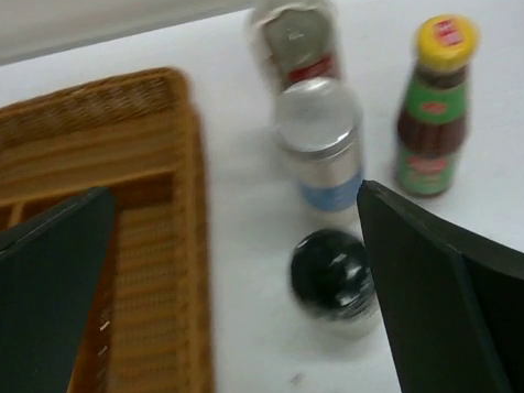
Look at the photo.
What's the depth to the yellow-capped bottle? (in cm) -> About 28.9 centimeters.
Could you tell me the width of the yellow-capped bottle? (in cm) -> About 4.0 centimeters.
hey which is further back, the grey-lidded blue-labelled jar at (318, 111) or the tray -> The tray.
